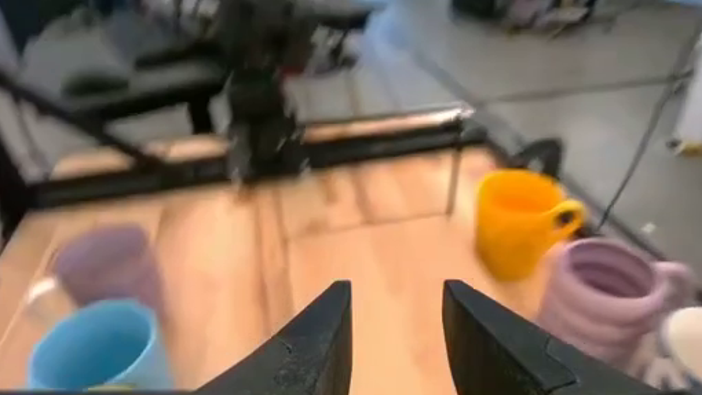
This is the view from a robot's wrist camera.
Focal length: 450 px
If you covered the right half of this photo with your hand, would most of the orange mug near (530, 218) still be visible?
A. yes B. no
B.
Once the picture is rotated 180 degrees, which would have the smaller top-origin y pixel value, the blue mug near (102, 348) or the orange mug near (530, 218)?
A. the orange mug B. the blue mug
B.
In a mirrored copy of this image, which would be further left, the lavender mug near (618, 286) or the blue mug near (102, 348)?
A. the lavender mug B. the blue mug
A.
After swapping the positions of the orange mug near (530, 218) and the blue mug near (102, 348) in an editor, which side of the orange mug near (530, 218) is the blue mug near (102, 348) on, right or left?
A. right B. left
A.
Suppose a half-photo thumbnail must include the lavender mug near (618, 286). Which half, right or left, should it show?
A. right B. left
A.
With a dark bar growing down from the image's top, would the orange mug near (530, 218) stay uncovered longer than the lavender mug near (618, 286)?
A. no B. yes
A.
